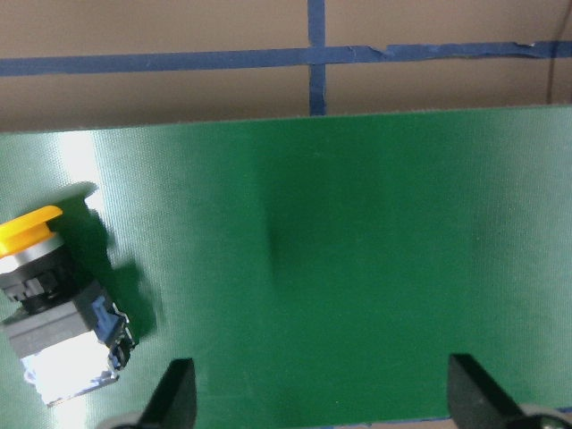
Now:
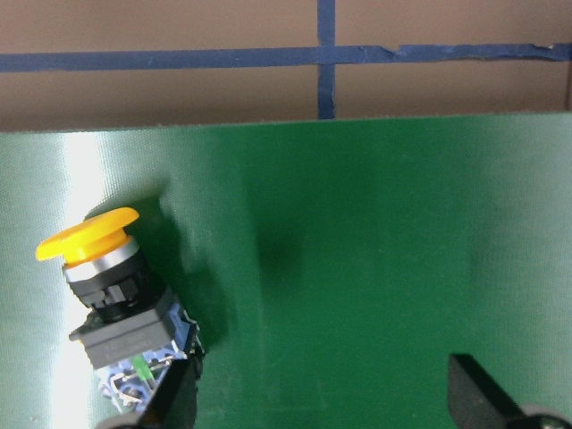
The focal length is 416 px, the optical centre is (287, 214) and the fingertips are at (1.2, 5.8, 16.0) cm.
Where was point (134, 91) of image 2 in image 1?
[132, 92]
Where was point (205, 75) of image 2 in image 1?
[200, 76]
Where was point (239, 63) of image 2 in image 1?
[233, 64]
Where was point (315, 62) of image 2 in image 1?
[306, 62]
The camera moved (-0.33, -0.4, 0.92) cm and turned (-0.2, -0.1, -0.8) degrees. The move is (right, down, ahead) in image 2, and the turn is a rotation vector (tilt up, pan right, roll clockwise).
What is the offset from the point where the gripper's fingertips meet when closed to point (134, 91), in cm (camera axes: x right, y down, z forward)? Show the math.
Same point in image 1: (132, 92)
Lens distortion: small
Corrected for the turn = (132, 92) rotated by (0.2, 0.1, 0.8) degrees = (134, 88)
Shift in y = 88 − 91 = -3 px, too small to triangulate
Estimated depth ≈ 23.9 cm
Right of the camera = (x − centre x) × depth ÷ focal length = (134 − 287) × 23.9 ÷ 416 = -8.8 cm
Down from the camera = (y − centre y) × depth ÷ focal length = (91 − 214) × 23.9 ÷ 416 = -7.1 cm
From the fingertips = (right, down, depth) − fingertips = (-8.8, -7.1, 23.9) − (1.2, 5.8, 16.0) = (-10.0, -12.9, 7.9) cm
Between the fingers? no
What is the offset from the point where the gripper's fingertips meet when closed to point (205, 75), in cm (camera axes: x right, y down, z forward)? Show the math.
Same point in image 1: (200, 76)
Lens distortion: small
Corrected for the turn = (200, 76) rotated by (0.2, 0.1, 0.8) degrees = (203, 73)
Shift in x = 203 − 205 = -2 px, too small to triangulate
Estimated depth ≈ 23.9 cm
Right of the camera = (x − centre x) × depth ÷ focal length = (205 − 287) × 23.9 ÷ 416 = -4.7 cm
Down from the camera = (y − centre y) × depth ÷ focal length = (75 − 214) × 23.9 ÷ 416 = -8.0 cm
From the fingertips = (right, down, depth) − fingertips = (-4.7, -8.0, 23.9) − (1.2, 5.8, 16.0) = (-5.9, -13.8, 7.9) cm
Between the fingers? no
